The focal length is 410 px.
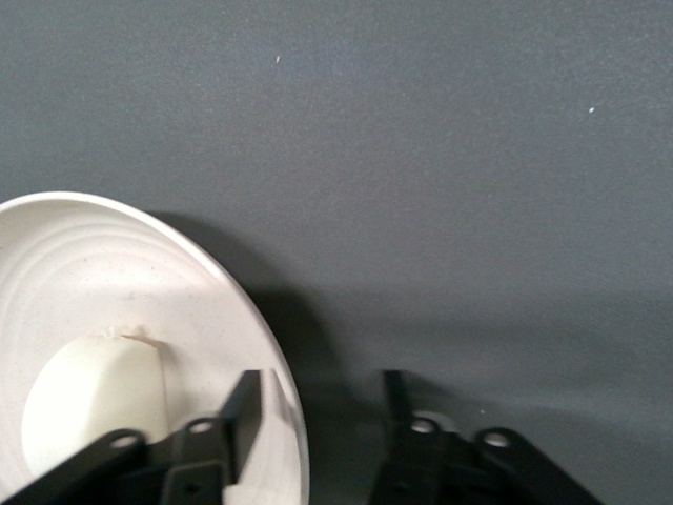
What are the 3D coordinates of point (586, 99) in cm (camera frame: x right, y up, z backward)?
(8.0, 5.0, -13.1)

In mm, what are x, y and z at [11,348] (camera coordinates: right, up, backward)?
(-165, -48, -203)

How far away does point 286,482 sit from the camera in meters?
0.168

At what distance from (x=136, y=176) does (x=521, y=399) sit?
18.4cm

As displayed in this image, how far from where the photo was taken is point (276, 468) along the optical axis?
0.564 feet

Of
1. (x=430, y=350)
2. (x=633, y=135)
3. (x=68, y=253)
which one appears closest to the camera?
(x=633, y=135)

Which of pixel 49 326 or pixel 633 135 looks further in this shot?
pixel 49 326

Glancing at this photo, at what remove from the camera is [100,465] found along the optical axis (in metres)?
0.101

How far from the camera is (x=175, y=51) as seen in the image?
168 millimetres

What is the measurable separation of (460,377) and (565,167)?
0.275 ft

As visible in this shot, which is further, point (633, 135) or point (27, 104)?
point (27, 104)

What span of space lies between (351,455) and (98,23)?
0.216 meters

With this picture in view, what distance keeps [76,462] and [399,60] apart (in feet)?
0.514

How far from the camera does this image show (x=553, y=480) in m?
0.092

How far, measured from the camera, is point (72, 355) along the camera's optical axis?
151mm

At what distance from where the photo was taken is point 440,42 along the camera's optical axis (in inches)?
5.53

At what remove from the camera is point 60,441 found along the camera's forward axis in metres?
0.142

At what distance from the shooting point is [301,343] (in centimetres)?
17.1

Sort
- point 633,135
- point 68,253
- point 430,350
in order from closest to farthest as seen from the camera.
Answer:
point 633,135 < point 430,350 < point 68,253

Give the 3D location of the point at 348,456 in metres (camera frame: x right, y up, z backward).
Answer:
(0.004, -0.086, -0.173)

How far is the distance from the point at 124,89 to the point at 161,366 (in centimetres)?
12.3

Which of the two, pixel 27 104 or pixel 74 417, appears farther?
pixel 27 104

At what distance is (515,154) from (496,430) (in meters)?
0.089
